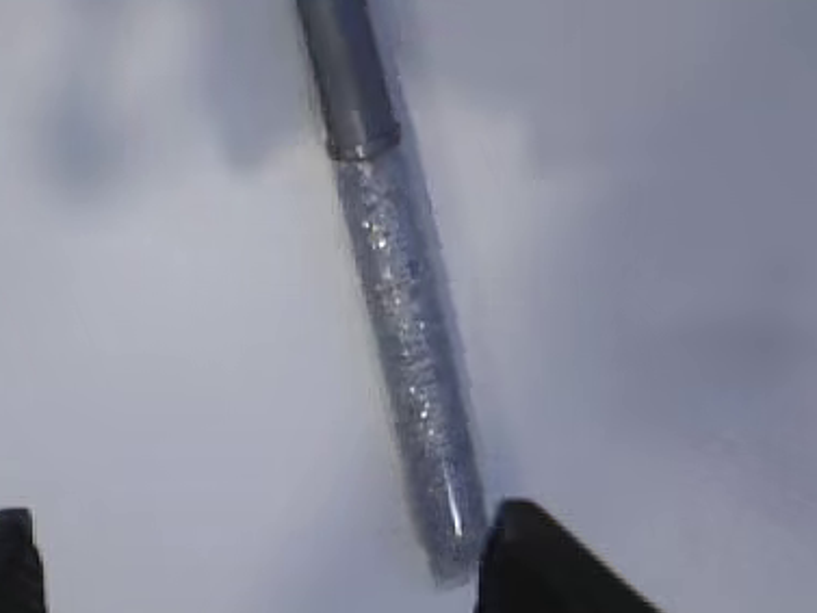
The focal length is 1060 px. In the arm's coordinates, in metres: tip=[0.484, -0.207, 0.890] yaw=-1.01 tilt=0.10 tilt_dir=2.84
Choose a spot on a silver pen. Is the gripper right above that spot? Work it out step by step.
Silver pen: pixel (393, 248)
Where the gripper would land: (285, 210)
Offset right in the image ≈ 0.020 m
Offset up in the image ≈ -0.002 m
Image right, in the arm's axes = (cos(yaw), sin(yaw)) = (cos(-1.01), sin(-1.01)) = (0.532, -0.847)
Image up, in the arm's axes = (-sin(yaw), cos(yaw)) = (0.847, 0.532)
Move = offset right · image right + offset up · image up = 0.020 · (0.532, -0.847) + (-0.002) · (0.847, 0.532) = (0.009, -0.018) m
Goal = tip + move = (0.484, -0.207) + (0.009, -0.018) = (0.493, -0.225) m
Length of the move = √(0.009² + (-0.018)²) = 0.02012 m
Lined up (within 0.02 m)? 0.02012 ≥ 0.02, so no
